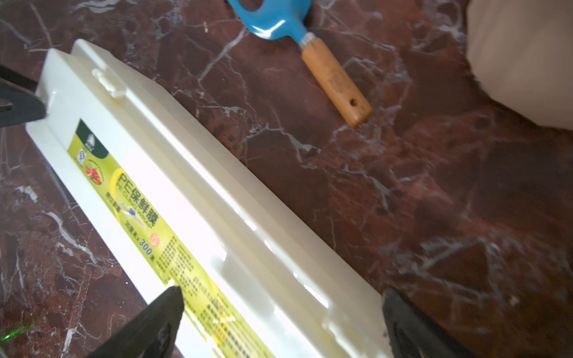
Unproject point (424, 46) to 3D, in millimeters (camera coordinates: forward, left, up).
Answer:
(175, -126, 109)

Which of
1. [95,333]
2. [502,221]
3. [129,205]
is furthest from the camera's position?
[95,333]

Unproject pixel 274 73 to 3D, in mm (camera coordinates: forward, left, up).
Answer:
(210, 6, 104)

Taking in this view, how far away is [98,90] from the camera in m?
0.147

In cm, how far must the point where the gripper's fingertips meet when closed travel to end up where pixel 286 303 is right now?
1.2

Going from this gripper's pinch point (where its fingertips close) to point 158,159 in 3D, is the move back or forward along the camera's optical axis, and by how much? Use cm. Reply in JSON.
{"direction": "forward", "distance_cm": 3.6}

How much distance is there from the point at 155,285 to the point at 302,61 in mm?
215

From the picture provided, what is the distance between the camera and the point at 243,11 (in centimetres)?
19.5

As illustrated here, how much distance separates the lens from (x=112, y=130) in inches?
5.45

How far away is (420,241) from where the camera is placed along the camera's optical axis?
17.5cm

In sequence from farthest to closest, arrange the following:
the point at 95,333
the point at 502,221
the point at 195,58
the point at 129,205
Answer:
the point at 95,333, the point at 195,58, the point at 502,221, the point at 129,205

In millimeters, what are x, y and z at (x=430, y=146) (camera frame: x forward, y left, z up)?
(174, -130, 28)

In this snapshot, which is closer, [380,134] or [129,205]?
[129,205]

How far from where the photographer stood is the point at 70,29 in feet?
0.945

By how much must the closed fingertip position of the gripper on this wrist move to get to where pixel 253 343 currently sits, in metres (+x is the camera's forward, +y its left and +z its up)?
(0.011, 0.015, -0.030)

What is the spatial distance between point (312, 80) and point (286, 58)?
35mm

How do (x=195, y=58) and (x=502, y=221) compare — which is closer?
(x=502, y=221)

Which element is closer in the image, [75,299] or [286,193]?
[286,193]

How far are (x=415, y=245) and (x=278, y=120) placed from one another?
0.166 meters

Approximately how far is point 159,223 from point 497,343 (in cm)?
27.0

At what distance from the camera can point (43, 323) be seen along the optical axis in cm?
29.5

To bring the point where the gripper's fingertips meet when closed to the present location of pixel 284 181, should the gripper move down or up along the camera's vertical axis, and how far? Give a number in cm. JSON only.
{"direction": "up", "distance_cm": 5.0}

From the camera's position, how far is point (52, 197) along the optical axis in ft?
0.961

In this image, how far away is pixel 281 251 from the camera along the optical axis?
11.6 centimetres

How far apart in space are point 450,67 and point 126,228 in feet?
0.911

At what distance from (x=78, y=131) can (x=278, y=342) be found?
0.629ft

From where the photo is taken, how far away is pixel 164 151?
0.445 ft
